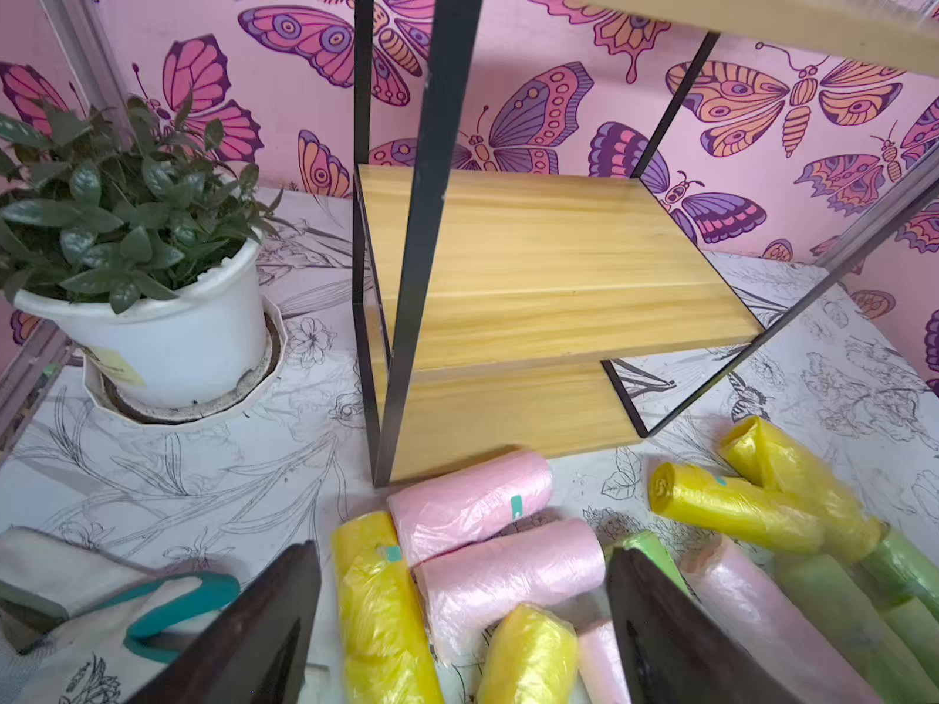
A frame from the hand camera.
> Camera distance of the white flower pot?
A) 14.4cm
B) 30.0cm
B) 30.0cm
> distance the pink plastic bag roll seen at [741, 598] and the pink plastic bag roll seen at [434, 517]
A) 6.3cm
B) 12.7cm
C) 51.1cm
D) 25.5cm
D) 25.5cm
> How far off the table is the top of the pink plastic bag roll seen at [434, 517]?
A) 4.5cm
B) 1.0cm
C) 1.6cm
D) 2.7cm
A) 4.5cm
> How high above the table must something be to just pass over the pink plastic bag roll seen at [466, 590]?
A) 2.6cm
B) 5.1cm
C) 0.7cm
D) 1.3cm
B) 5.1cm
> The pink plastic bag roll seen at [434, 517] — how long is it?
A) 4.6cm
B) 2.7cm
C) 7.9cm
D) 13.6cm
D) 13.6cm
